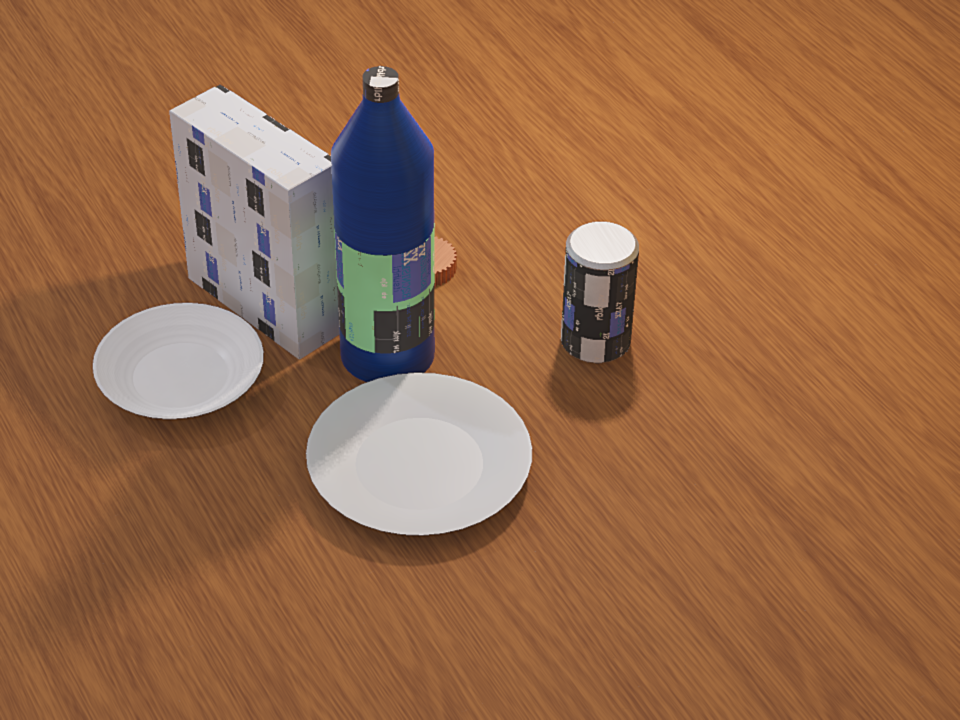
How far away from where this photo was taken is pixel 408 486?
170.5cm

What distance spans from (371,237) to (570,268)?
194 mm

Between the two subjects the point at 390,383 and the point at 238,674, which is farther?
the point at 390,383

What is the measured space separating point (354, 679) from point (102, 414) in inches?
15.00

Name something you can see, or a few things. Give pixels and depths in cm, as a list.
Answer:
- box (257, 218): 175.2 cm
- bottle (384, 235): 168.2 cm

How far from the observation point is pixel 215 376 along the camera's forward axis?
5.914 feet

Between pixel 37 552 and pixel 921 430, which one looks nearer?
pixel 37 552

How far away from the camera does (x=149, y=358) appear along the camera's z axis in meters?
1.819

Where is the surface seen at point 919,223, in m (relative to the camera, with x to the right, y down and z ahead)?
(0.444, -0.138, 1.985)

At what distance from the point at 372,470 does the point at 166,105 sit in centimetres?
59.6

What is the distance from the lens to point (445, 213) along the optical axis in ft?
6.519

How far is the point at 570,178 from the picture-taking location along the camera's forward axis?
203.2 centimetres

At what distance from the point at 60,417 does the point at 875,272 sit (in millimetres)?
794

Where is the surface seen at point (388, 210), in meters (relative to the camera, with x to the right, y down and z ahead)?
(-0.077, -0.126, 1.663)

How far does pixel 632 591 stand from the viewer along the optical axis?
1627mm

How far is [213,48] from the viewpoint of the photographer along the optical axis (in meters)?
2.196

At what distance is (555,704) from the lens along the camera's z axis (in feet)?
5.057
